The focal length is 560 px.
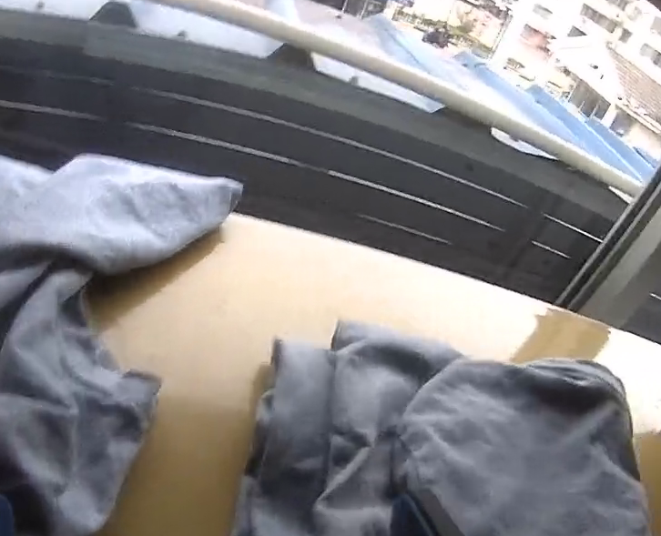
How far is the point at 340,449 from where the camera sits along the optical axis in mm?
217

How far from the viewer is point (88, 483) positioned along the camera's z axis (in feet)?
0.571

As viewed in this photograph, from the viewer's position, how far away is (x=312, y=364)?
25.4 cm

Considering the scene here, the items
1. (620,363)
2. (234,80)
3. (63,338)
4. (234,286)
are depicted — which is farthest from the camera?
(234,80)

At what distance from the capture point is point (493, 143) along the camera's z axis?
66.4 centimetres

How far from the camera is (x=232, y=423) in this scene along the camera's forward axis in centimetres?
23.8

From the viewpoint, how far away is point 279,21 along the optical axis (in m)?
0.540

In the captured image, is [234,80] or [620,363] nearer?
[620,363]

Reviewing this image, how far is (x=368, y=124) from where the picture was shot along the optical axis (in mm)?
640

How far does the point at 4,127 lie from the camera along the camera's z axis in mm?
573

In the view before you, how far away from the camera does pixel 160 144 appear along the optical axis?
623 mm

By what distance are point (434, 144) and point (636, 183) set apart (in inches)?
12.01

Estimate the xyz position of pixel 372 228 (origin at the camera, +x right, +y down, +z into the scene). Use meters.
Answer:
(0.056, -0.052, 0.735)

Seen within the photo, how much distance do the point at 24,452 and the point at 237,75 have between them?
1.705ft

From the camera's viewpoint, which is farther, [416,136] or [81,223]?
[416,136]

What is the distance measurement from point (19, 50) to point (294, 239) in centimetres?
42.1

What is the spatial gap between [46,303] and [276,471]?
11.4cm

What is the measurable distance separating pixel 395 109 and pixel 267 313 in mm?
408

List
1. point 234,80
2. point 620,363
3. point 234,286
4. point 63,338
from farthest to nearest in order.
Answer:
1. point 234,80
2. point 620,363
3. point 234,286
4. point 63,338

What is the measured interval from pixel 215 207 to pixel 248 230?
0.031m

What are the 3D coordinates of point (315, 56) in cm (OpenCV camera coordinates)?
(-0.8, -23.1, 58.4)

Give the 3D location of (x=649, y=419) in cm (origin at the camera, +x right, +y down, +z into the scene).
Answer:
(26.7, 10.8, 39.1)
